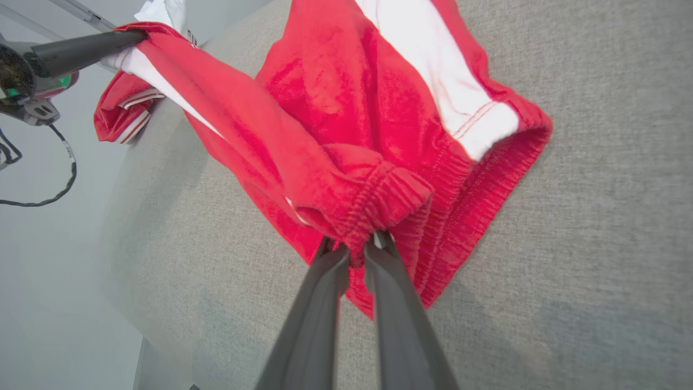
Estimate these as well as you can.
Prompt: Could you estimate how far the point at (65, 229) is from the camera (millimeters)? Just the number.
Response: 644

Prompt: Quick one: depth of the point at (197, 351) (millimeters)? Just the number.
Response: 227

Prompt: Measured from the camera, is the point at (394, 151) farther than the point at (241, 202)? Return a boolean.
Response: False

